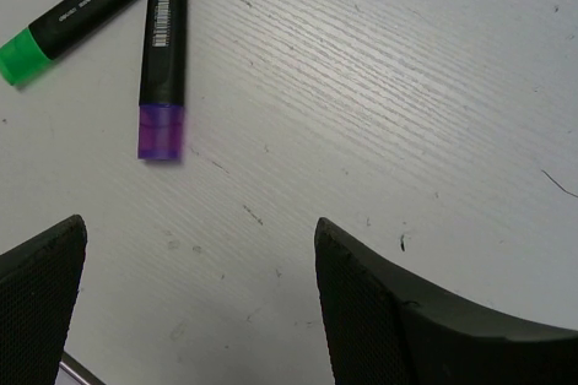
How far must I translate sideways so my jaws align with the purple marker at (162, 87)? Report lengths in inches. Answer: 1.1 in to the left
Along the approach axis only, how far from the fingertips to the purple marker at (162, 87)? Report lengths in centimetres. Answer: 13.5 cm
